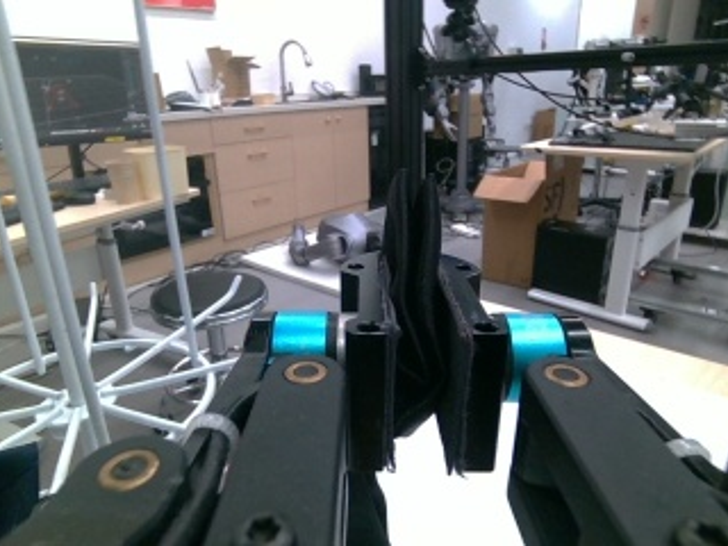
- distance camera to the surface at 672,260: 2.40 m
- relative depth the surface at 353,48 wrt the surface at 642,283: 1.42 m
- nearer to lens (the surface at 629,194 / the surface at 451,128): the surface at 629,194
